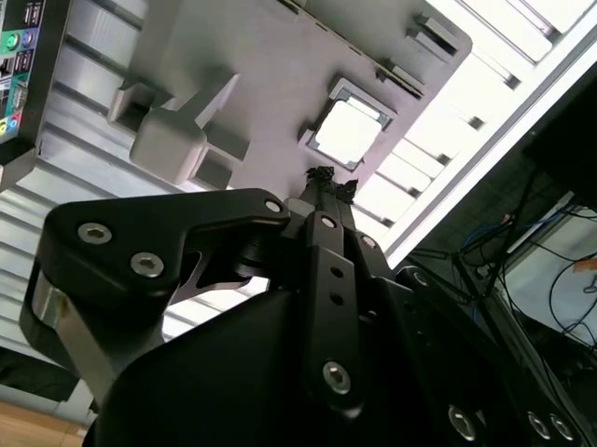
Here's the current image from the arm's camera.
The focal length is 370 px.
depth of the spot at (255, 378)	6.5 centimeters
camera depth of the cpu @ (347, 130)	29.7 centimeters
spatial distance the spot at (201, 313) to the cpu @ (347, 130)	27.9 centimeters
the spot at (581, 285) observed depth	132.2 centimeters
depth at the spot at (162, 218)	8.8 centimeters
